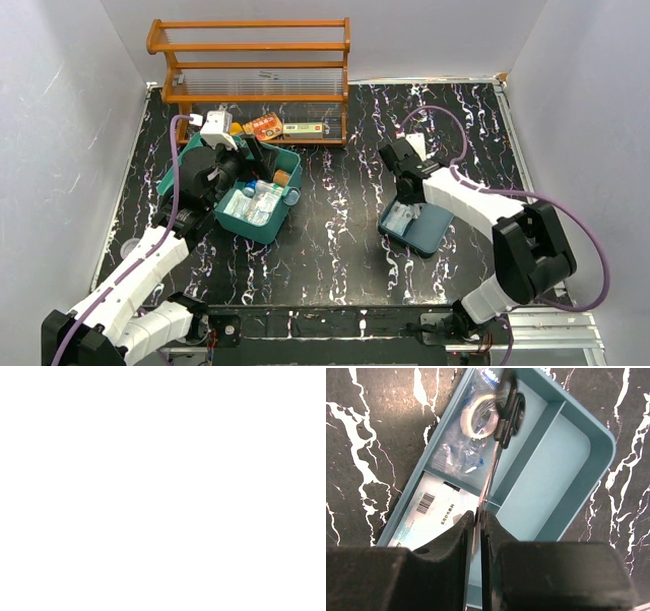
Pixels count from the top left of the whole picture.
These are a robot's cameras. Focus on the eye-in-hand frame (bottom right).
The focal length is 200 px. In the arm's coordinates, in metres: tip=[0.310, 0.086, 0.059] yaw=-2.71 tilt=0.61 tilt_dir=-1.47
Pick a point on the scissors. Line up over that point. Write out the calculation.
Scissors: pixel (504, 421)
Going straight down, the gripper lands at: (469, 497)
Error right in the image ≈ 0.027 m
Error up in the image ≈ 0.066 m
Image right, in the arm's axes = (cos(yaw), sin(yaw)) = (cos(-2.71), sin(-2.71)) = (-0.908, -0.418)
Image up, in the arm's axes = (-sin(yaw), cos(yaw)) = (0.418, -0.908)
Move = error right * image right + error up * image up = 0.027 * (-0.908, -0.418) + 0.066 * (0.418, -0.908) = (0.003, -0.071) m
Target = tip + move = (0.310, 0.086) + (0.003, -0.071) = (0.313, 0.015) m
Distance to move = sqrt(0.003^2 + (-0.071)^2) = 0.071 m
Lined up already (within 0.02 m)? 0.071 >= 0.02, so no
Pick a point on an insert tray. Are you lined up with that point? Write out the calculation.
Insert tray: pixel (564, 434)
Going straight down, the gripper lands at: (469, 497)
Error right in the image ≈ 0.098 m
Error up in the image ≈ 0.056 m
Image right, in the arm's axes = (cos(yaw), sin(yaw)) = (cos(-2.71), sin(-2.71)) = (-0.908, -0.418)
Image up, in the arm's axes = (-sin(yaw), cos(yaw)) = (0.418, -0.908)
Move = error right * image right + error up * image up = 0.098 * (-0.908, -0.418) + 0.056 * (0.418, -0.908) = (-0.066, -0.092) m
Target = tip + move = (0.310, 0.086) + (-0.066, -0.092) = (0.244, -0.006) m
Distance to move = sqrt((-0.066)^2 + (-0.092)^2) = 0.113 m
Lined up (within 0.02 m)? 0.113 >= 0.02, so no
